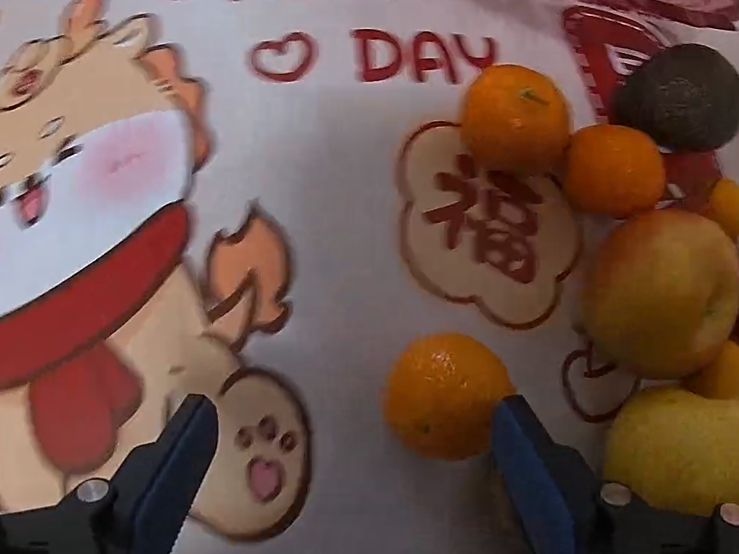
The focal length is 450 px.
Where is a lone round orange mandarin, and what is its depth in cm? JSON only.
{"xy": [443, 396], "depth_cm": 12.4}
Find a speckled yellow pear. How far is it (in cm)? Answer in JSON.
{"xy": [690, 452], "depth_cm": 10.2}
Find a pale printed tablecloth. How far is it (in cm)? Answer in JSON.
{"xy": [352, 245], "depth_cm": 16.4}
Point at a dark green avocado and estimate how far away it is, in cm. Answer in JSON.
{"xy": [679, 96], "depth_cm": 14.7}
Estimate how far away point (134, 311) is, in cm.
15.4
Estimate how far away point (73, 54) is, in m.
0.172
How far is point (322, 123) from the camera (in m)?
0.172
